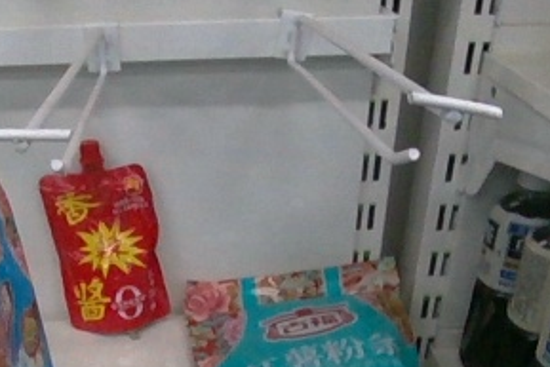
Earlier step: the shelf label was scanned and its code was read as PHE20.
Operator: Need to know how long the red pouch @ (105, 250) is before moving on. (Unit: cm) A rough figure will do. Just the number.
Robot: 17
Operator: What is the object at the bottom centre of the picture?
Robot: A teal packet with a floral pattern
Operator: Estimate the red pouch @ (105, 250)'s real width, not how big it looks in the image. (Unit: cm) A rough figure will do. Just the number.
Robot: 10
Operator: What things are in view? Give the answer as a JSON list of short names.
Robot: ["red spouted pouch", "teal floral packet", "partly visible blue packet", "dark bottles with labels", "metal display hooks", "white rail", "slotted shelf uprights"]
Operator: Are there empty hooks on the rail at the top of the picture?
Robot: Yes, the metal hooks on the rail have nothing hanging from them.
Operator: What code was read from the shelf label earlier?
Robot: PHE20
